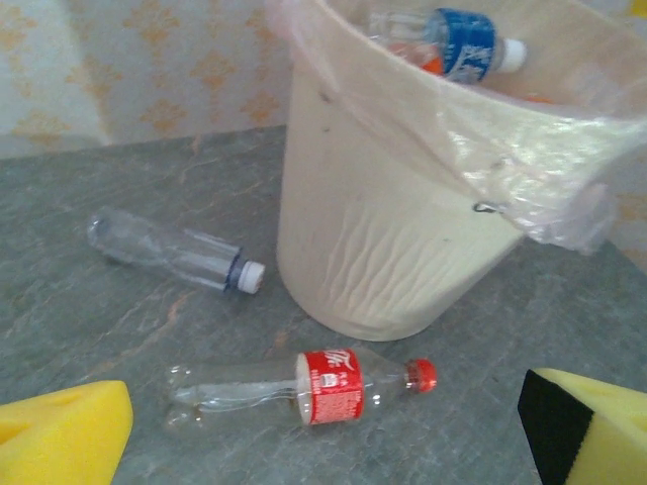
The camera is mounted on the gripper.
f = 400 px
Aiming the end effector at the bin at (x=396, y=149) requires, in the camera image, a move up.
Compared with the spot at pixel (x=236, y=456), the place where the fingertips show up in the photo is higher.
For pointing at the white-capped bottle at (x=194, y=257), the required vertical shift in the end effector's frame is down.
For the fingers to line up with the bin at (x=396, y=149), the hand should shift 4cm right.
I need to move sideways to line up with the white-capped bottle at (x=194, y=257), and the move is 13cm left.
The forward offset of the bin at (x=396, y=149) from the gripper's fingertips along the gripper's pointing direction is 16cm.
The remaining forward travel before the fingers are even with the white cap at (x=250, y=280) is 28cm.
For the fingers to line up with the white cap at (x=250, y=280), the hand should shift 8cm left.
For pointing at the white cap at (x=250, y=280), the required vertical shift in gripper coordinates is down.
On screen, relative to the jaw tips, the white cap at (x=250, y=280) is higher.
